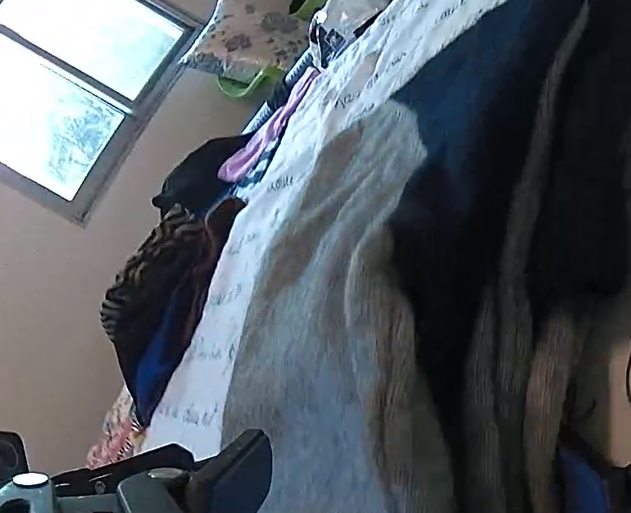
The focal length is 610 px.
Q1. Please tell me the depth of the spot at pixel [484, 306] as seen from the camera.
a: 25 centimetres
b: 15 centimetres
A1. b

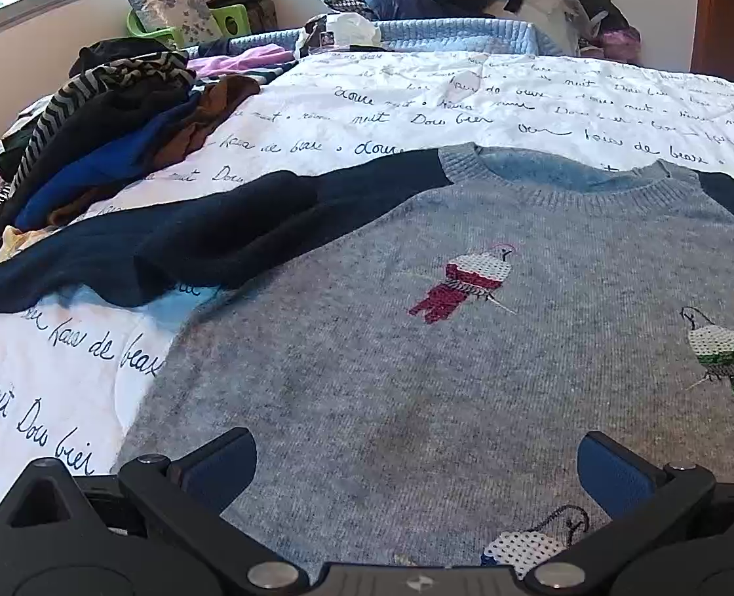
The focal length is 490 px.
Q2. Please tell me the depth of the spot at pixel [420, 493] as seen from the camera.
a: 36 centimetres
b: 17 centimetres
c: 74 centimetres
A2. b

